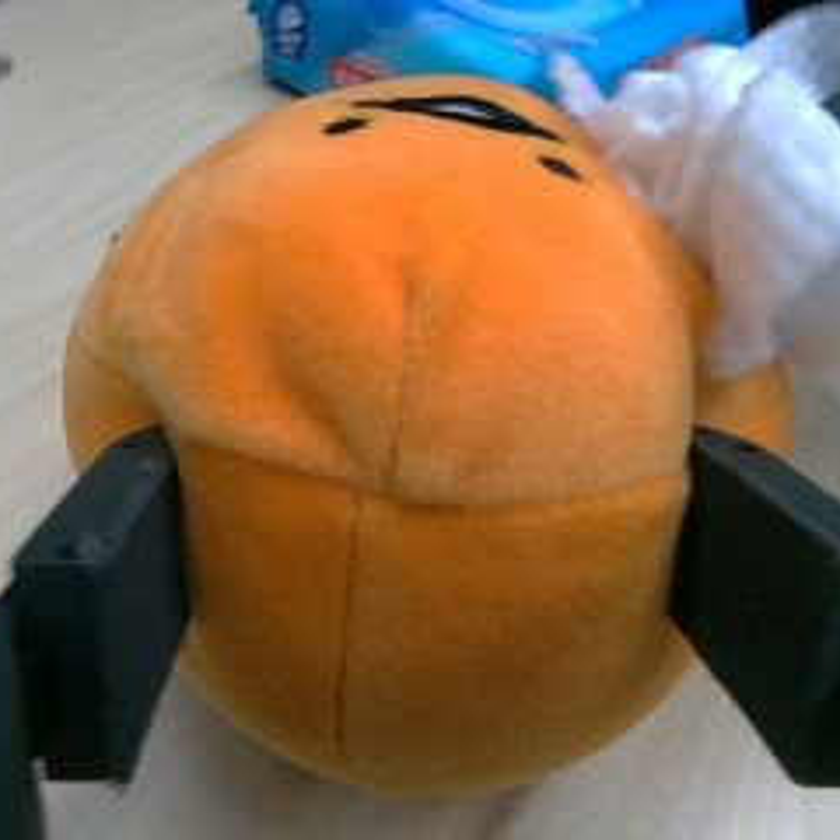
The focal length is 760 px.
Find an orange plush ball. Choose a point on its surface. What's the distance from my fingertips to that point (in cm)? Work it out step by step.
Where the fingertips would meet: at (425, 470), depth ~ 11.4 cm
Orange plush ball: at (400, 309), depth ~ 7.8 cm
Forward = object depth - fingertip depth = 7.8 - 11.4 = -3.6 cm
Right of the fingertips ~ -0.5 cm
Down from the fingertips ~ -1.9 cm
Straight-line distance = sqrt(forward**2 + right**2 + down**2) = sqrt((-3.6)**2 + (-0.5)**2 + (-1.9)**2) = 4.1 cm
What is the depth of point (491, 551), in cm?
7.7
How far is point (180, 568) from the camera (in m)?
0.086
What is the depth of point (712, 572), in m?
0.083
